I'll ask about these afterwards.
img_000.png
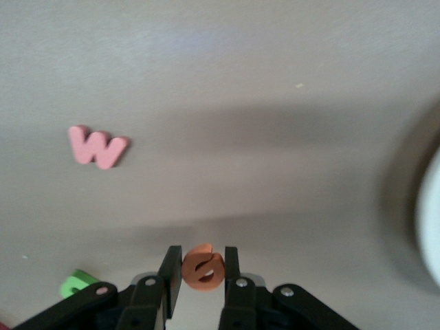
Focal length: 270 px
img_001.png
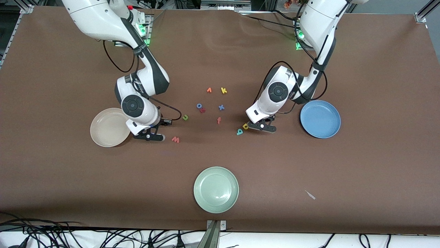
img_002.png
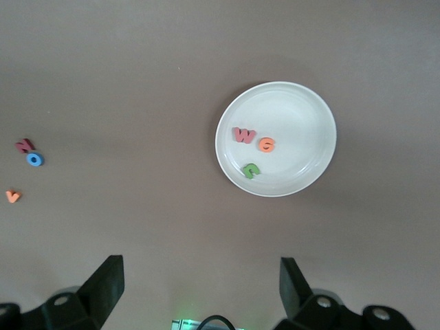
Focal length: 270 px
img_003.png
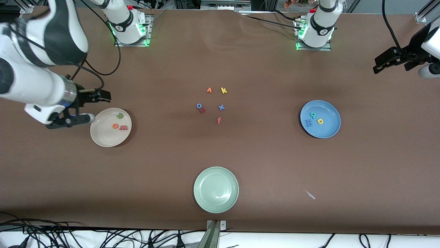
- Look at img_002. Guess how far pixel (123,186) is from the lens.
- 0.505m
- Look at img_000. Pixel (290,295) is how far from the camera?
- 0.106m
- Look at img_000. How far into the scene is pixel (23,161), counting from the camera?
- 0.183m
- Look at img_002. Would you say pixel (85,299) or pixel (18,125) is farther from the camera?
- pixel (18,125)
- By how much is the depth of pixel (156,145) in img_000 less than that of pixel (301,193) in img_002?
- 0.315m
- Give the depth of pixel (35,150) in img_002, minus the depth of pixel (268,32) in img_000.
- 0.318m
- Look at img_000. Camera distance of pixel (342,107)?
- 0.179m
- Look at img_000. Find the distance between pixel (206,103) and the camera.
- 0.176m
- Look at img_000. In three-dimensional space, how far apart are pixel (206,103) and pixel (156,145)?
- 0.045m
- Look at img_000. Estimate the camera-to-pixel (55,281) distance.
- 0.211m
